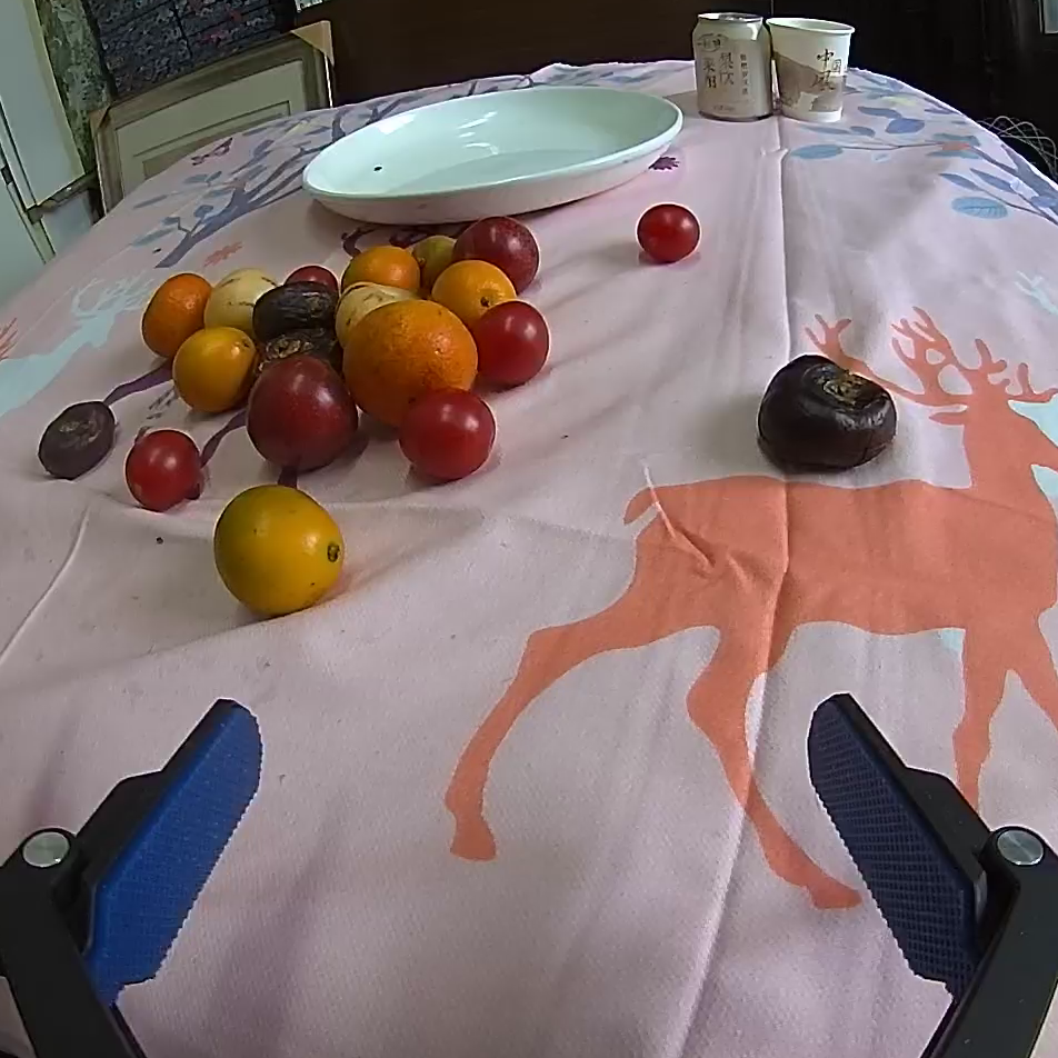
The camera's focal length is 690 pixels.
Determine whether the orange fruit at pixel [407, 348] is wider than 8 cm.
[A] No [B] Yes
A
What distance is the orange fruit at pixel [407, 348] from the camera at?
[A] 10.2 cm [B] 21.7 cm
B
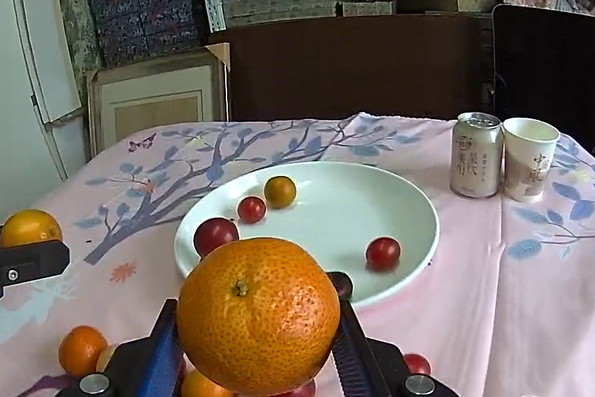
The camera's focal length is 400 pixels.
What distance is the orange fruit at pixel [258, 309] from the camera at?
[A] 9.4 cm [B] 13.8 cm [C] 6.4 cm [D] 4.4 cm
A
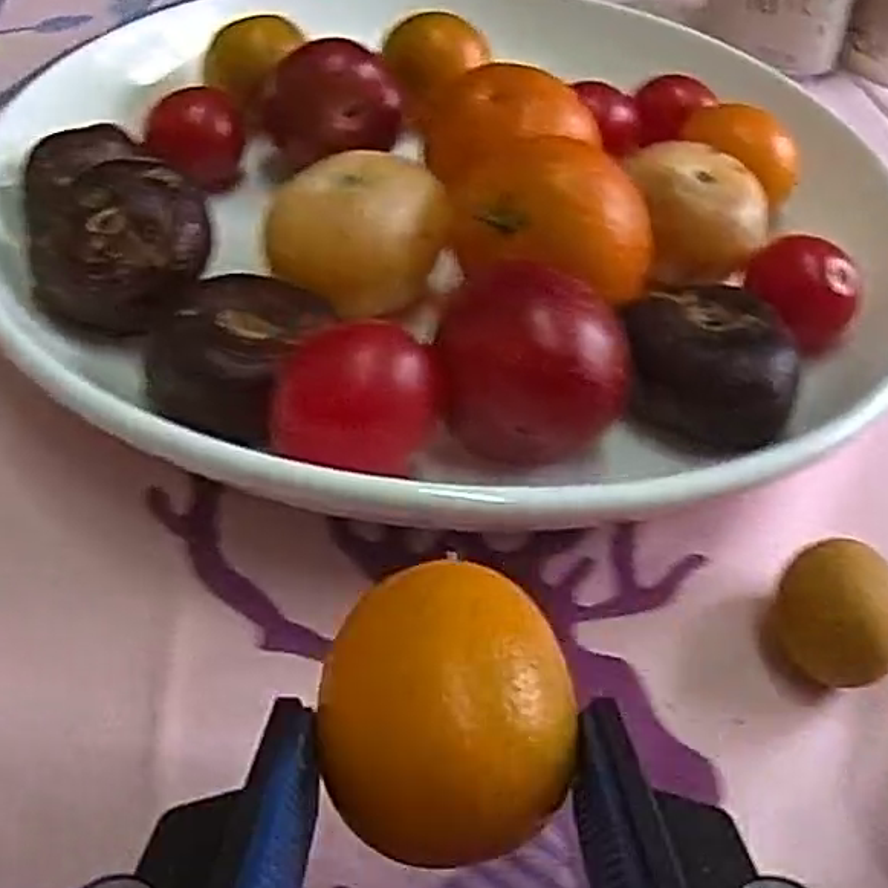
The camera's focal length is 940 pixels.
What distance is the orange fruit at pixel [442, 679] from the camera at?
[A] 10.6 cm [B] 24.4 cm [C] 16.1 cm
A
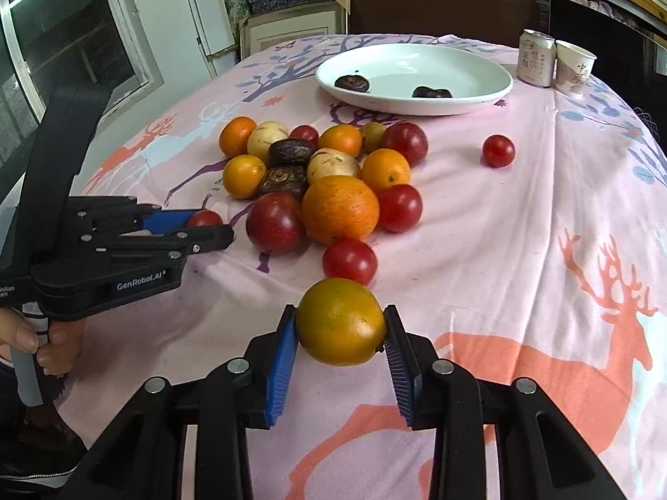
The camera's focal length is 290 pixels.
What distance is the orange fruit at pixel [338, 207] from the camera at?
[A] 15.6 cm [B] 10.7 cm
A
